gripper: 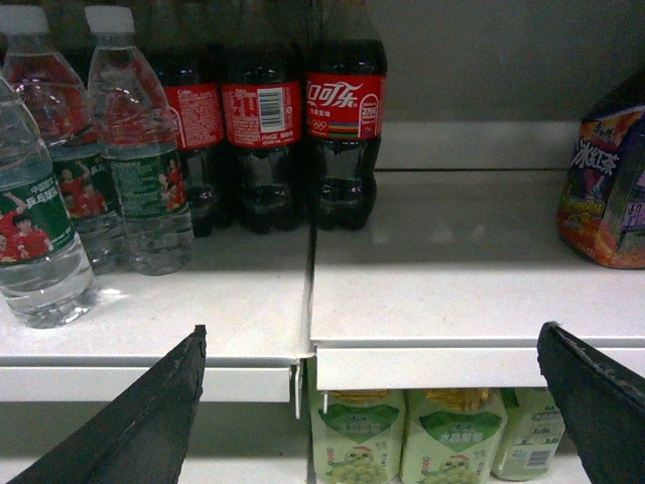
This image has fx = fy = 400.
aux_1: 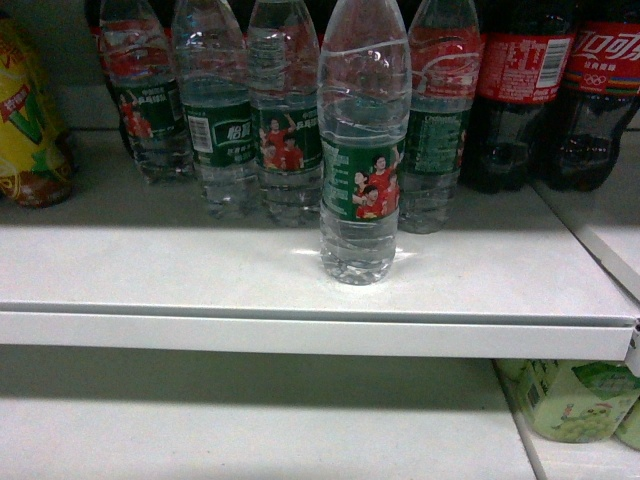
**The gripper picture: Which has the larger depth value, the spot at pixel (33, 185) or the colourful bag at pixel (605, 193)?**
colourful bag at pixel (605, 193)

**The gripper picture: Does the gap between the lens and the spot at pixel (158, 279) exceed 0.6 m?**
nope

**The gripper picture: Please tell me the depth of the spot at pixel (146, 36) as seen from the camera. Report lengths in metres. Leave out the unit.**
0.368

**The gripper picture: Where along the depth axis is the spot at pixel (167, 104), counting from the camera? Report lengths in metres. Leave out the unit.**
0.343

